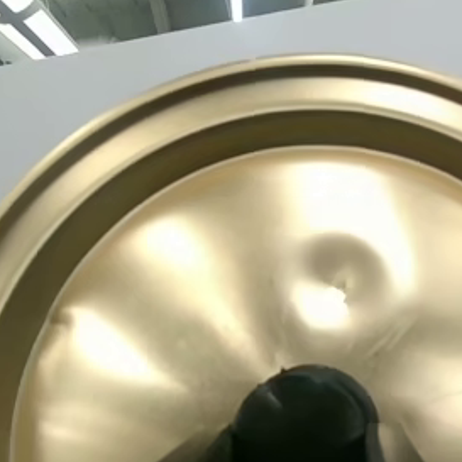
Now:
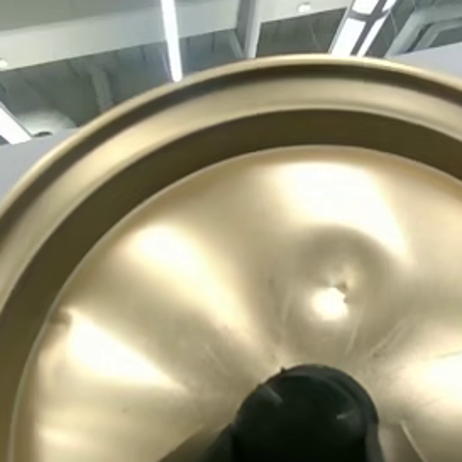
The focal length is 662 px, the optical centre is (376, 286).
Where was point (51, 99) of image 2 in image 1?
[110, 26]
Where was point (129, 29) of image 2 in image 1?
out of view
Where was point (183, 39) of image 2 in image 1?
out of view
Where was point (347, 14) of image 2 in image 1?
out of view
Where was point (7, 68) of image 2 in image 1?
out of view
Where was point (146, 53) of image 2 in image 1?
out of view
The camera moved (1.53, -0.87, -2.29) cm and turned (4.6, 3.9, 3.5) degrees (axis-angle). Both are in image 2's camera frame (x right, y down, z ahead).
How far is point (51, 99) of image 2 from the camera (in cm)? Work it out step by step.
Same point in image 1: (110, 26)
Lens distortion: small
Without the rotation = (110, 26) rotated by (-4.6, -3.9, -3.5) degrees = (50, 97)
Disparity in y = 97 - 99 = -2 px, too small to triangulate
Depth ≈ 320.6 cm
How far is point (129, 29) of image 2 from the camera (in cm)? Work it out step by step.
Same point in image 1: out of view, so can't triangulate
Depth ≈ 297.7 cm
